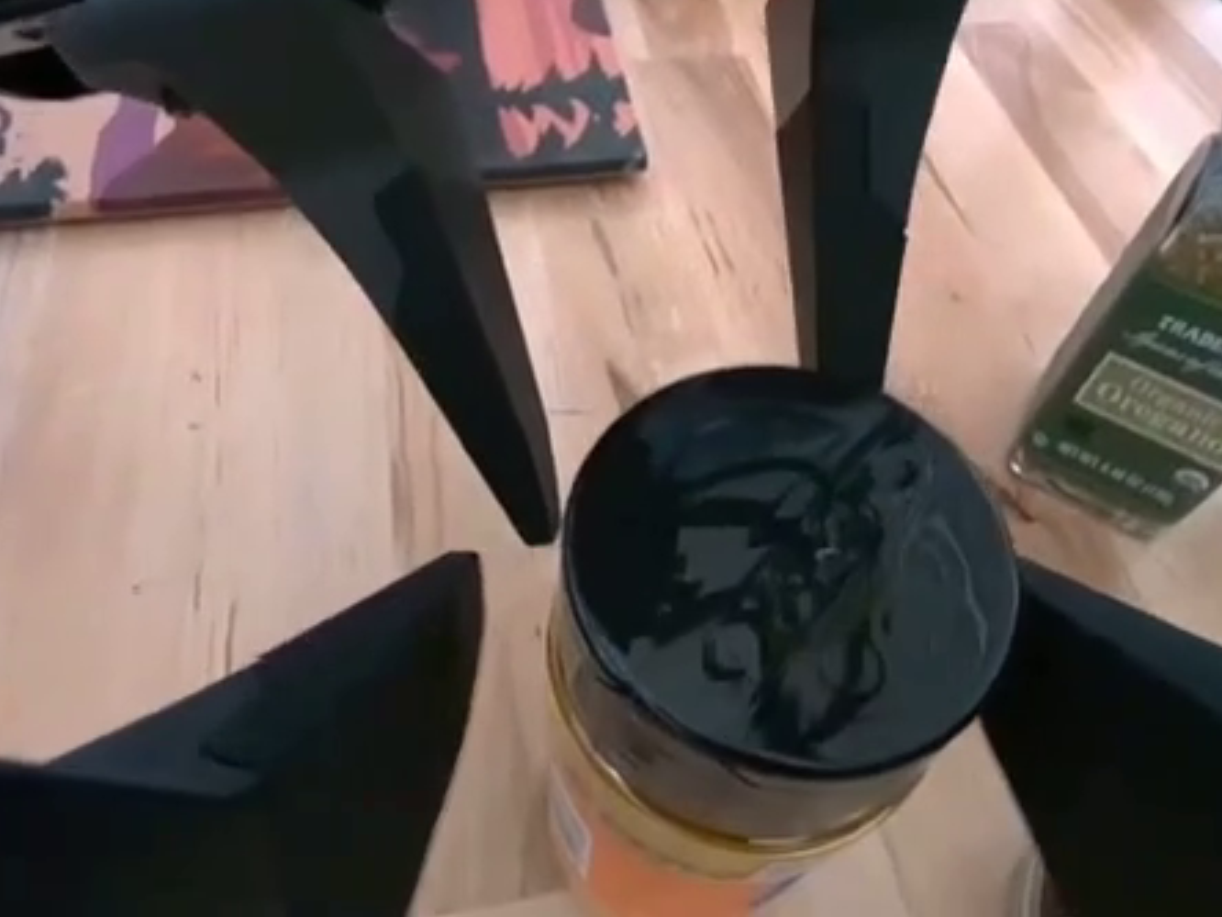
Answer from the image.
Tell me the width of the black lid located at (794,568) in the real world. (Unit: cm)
Probably around 3.9 cm.
